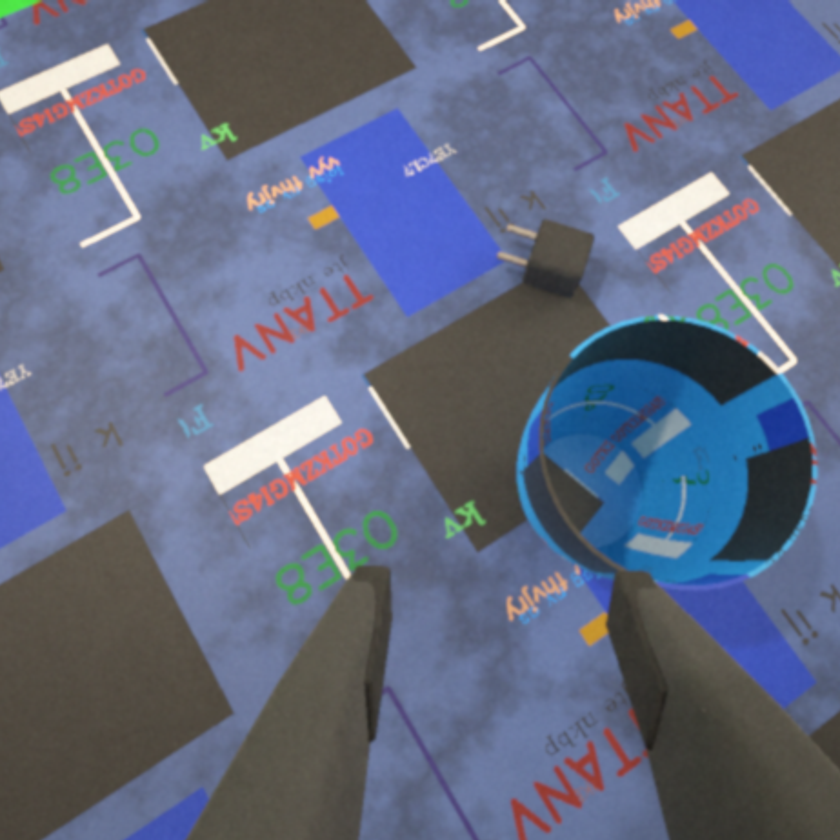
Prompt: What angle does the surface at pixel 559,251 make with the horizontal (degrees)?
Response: approximately 0°

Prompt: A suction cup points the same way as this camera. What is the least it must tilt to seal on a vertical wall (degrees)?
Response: approximately 75°

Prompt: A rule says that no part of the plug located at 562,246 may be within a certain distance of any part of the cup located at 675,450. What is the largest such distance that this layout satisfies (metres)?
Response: approximately 0.074 metres

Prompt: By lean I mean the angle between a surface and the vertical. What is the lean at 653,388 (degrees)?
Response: approximately 7°

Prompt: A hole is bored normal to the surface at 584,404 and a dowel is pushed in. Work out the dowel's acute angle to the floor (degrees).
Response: approximately 14°

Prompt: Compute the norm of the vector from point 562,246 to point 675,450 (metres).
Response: approximately 0.128 metres

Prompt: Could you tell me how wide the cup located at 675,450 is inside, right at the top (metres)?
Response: approximately 0.095 metres

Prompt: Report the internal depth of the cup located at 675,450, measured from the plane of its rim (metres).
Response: approximately 0.111 metres

